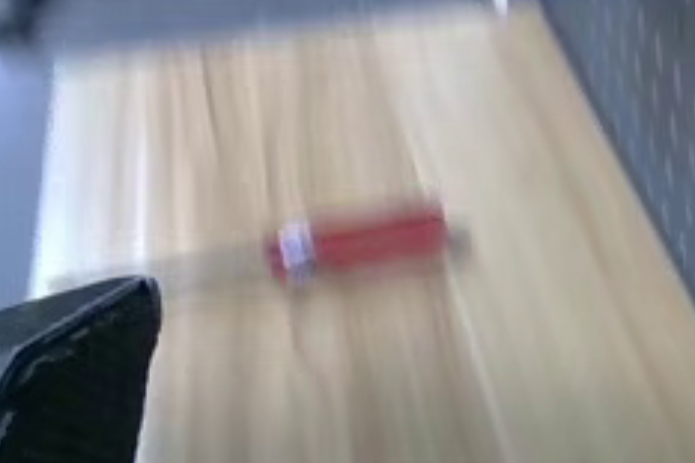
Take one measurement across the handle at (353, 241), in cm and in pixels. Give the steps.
Real size ≈ 8.6 cm
Edge pixels: (266, 258), (445, 224)
Apparent size = sqrt((445 - 266)^2 + (258 - 224)^2) = 182 px
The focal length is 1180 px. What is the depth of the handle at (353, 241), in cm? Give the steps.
Distance from the camera = focal length * real size / apparent size = 1180 * 8.6 / 182 = 55.8 cm
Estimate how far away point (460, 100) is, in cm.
65.3
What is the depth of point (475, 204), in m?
0.579
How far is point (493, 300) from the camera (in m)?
0.526
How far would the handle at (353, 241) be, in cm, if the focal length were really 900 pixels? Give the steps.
Distance from the camera = focal length * real size / apparent size = 900 * 8.6 / 182 = 42.5 cm
